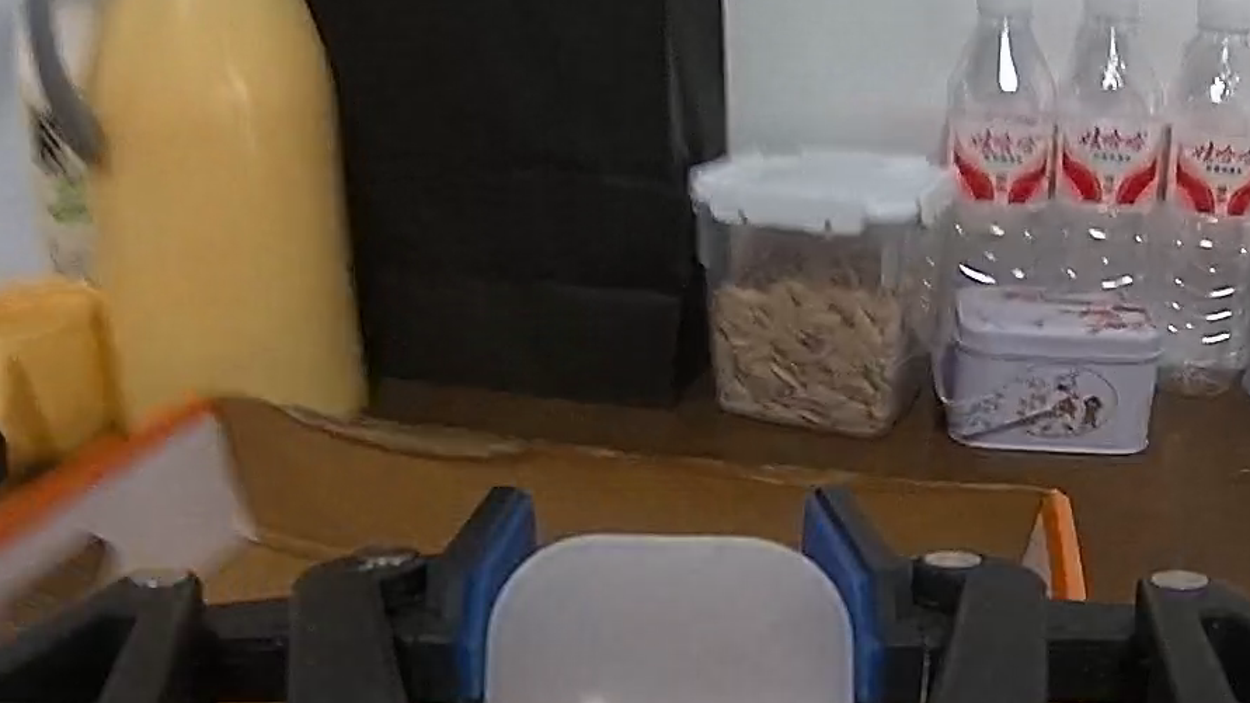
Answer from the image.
Q: how far between the translucent white bottle @ (1217, 180) and the small tin @ (1037, 369)
Measure in centimeters.
A: 15 cm
Q: Teleop here, how wide is the small tin so I can set the jaws, in centimeters?
A: 8 cm
Q: What's the distance from my viewpoint to the translucent white bottle @ (1217, 180), in centimeters?
A: 51 cm
